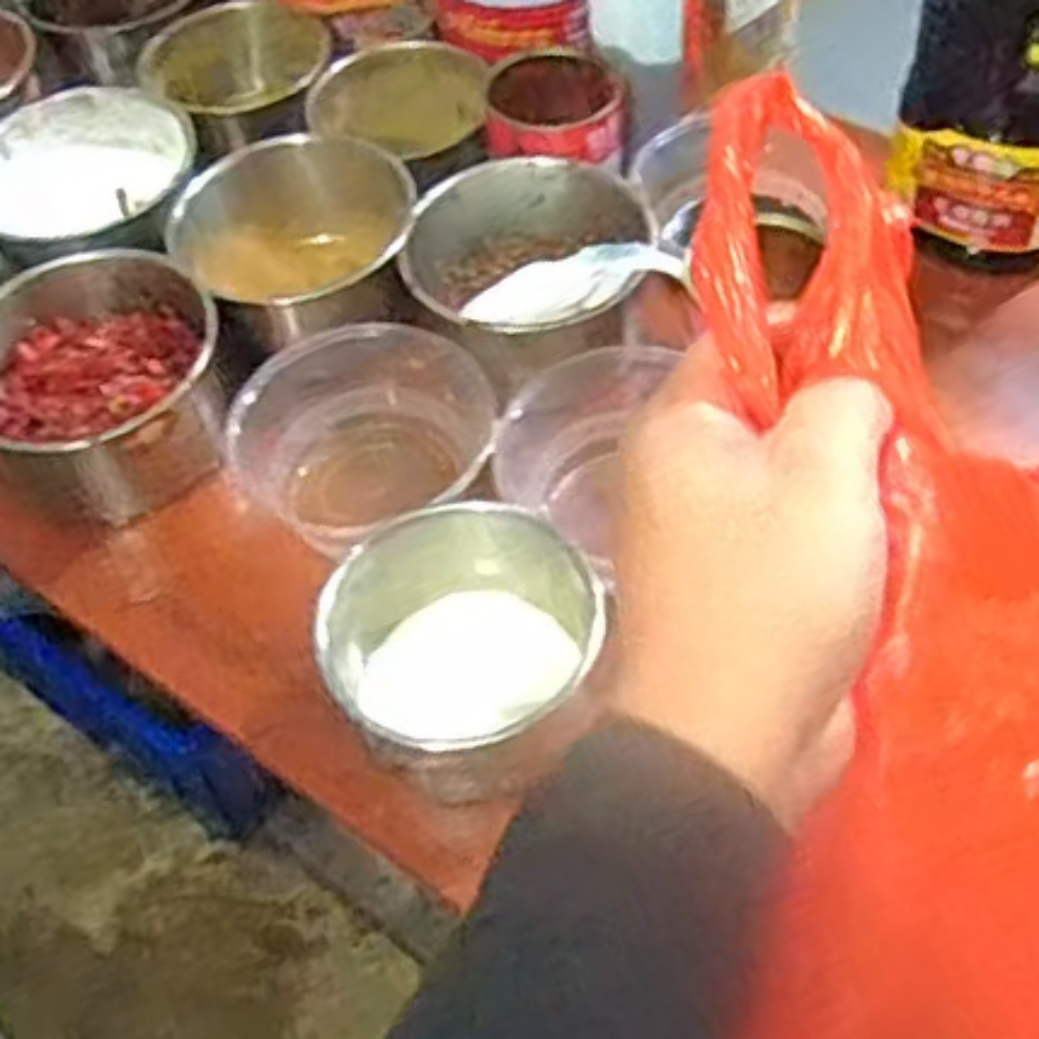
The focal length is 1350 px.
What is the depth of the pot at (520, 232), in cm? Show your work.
Edge pixels: (422, 320), (645, 204)
Physical size: about 17.7 cm
Apparent size = sqrt((645 - 422)^2 + (320 - 204)^2) = 251 px
Depth = focal length * physical size / apparent size = 1350 * 17.7 / 251 = 95.2 cm
